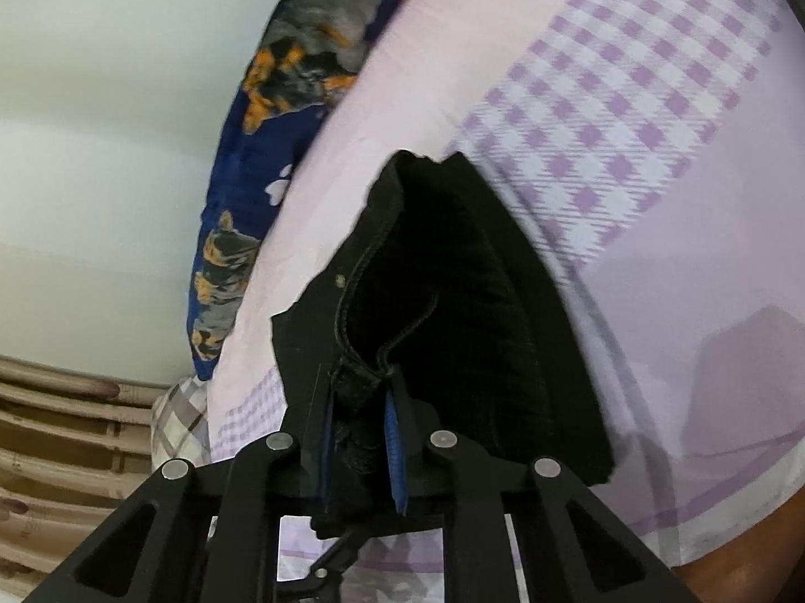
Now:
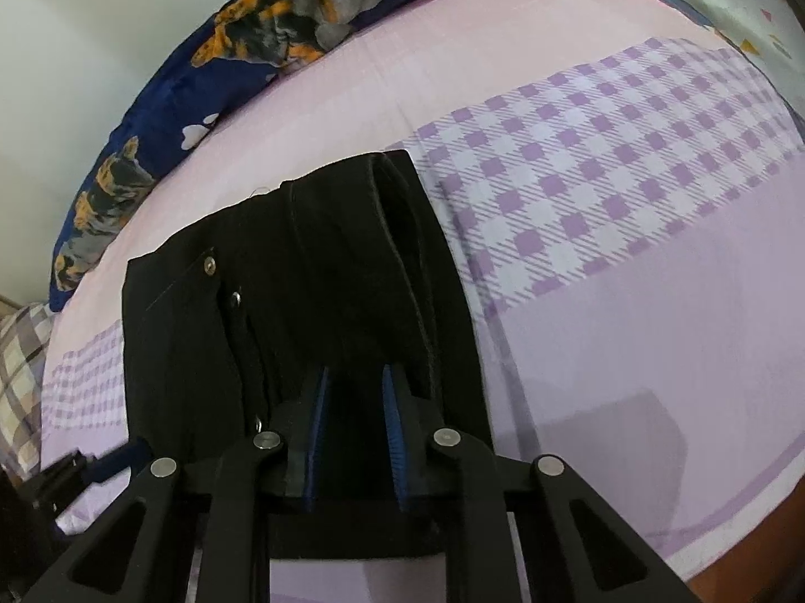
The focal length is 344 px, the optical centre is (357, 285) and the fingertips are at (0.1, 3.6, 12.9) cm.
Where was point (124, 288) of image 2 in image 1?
[273, 342]
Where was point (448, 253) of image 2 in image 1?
[522, 230]
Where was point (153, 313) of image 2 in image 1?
[305, 353]
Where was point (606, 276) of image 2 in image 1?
[660, 208]
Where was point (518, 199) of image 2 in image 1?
[566, 161]
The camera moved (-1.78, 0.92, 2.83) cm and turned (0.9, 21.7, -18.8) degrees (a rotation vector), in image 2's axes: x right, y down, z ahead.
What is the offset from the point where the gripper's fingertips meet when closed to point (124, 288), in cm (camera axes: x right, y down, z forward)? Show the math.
Match in image 1: (273, 342)
Lens distortion: too large to triangulate
Depth by eye ≈ 25.4 cm
Right of the camera ≈ -20.7 cm
Down from the camera ≈ 0.3 cm
Offset = (right, down, depth) − fingertips = (-20.7, 0.3, 25.4) − (0.1, 3.6, 12.9) = (-20.8, -3.3, 12.5) cm
Between the fingers? no
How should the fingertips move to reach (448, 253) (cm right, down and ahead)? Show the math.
Match in image 1: (522, 230)
Lens distortion: too large to triangulate
Depth by eye ≈ 14.9 cm
Right of the camera ≈ 4.1 cm
Down from the camera ≈ -1.4 cm
Offset = (right, down, depth) − fingertips = (4.1, -1.4, 14.9) − (0.1, 3.6, 12.9) = (4.0, -5.0, 2.0) cm
Between the fingers? no
